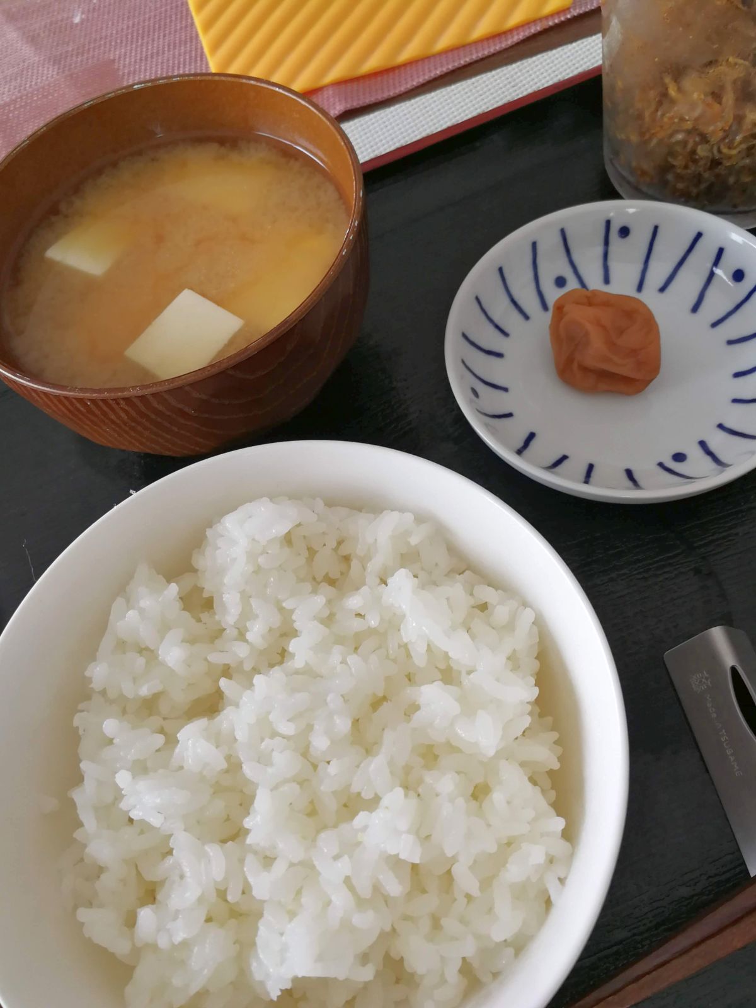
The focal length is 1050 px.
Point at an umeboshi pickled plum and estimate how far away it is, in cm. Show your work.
Position in the image: (605, 342)
Opposite edges: (552, 310), (658, 374)
Size in the image = sqrt((658 - 552)**2 + (374 - 310)**2) = 124 px
Physical size ~ 3.2 cm
Depth = focal length * physical size / size in the image = 1050 * 3.2 / 124 = 27.1 cm
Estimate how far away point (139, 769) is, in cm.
21.1
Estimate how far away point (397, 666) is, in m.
0.219
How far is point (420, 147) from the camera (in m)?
0.317
